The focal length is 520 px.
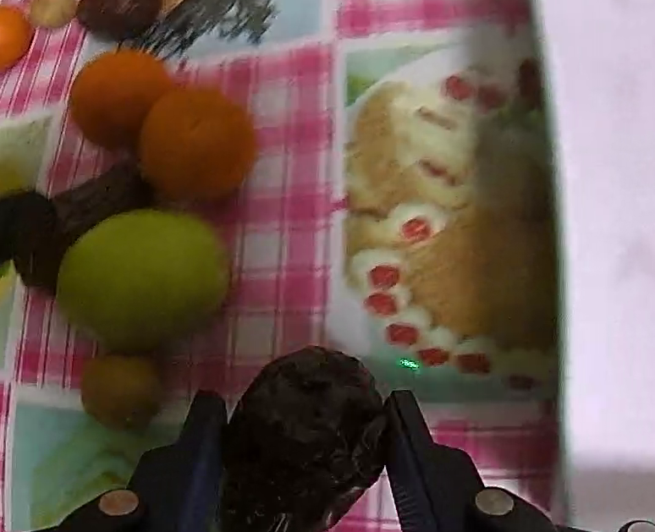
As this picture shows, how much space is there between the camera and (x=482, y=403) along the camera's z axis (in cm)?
13.2

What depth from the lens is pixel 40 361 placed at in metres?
0.171

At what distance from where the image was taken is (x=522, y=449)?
0.126 m

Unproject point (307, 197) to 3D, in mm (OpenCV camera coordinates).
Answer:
(-6, -21, 161)

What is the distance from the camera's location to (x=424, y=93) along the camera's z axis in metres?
0.159

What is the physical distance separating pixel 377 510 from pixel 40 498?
0.400ft

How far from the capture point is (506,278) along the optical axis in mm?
139

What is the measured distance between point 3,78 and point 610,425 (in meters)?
0.305

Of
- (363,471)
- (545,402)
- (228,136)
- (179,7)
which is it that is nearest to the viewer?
(363,471)

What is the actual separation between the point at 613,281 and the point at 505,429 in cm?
5.0

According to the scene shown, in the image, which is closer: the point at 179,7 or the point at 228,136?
the point at 228,136

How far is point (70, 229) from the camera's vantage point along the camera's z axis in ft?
0.502

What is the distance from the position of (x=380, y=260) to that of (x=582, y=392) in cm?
6.8

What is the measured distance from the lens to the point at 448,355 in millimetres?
138

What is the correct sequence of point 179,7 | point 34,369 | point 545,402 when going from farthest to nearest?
point 179,7 > point 34,369 > point 545,402

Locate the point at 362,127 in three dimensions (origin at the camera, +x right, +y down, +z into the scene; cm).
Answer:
(1.1, -4.4, 16.2)

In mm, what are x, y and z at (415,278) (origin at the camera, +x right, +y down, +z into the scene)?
(25, 4, 145)

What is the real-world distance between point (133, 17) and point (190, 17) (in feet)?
0.081

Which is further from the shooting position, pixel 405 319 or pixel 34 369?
pixel 34 369

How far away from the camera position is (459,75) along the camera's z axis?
0.517 feet

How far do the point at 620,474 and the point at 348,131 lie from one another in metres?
0.131

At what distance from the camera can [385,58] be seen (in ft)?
0.544

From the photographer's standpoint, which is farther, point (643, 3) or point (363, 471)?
point (643, 3)
